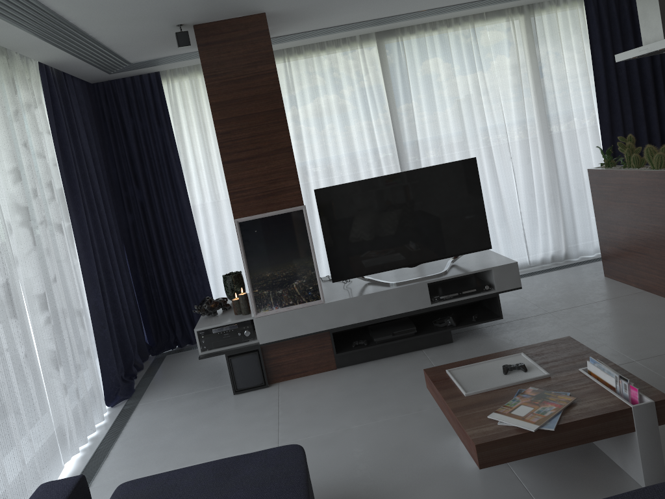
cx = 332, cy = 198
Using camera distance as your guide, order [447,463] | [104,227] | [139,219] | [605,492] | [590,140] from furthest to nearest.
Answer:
[590,140], [139,219], [104,227], [447,463], [605,492]

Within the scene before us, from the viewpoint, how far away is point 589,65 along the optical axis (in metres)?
5.67

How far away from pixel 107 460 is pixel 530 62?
4.92m

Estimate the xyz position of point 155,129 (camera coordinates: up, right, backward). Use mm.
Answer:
(630, -1625, -5266)

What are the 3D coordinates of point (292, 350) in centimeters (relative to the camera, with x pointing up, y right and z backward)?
(-108, -28, -408)

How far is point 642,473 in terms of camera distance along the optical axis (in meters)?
2.25

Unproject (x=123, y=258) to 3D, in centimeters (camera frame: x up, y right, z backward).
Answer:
(-55, -189, -517)

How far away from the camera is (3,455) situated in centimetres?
280

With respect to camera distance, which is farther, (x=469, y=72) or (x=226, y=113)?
(x=469, y=72)

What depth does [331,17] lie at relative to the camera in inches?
175

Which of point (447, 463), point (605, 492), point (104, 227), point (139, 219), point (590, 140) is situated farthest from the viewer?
point (590, 140)

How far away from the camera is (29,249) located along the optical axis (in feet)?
11.1

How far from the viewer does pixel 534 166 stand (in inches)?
225

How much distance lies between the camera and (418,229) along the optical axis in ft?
14.0

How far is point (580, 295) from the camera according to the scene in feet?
15.4

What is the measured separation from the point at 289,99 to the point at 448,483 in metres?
3.74

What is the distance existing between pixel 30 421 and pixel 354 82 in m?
3.82

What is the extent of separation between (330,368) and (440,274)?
1.04m

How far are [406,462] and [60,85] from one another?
3701mm

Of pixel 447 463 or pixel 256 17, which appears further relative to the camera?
pixel 256 17

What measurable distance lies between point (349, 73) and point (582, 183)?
2.56 metres

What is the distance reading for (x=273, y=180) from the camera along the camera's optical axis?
3993 millimetres

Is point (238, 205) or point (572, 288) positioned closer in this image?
point (238, 205)
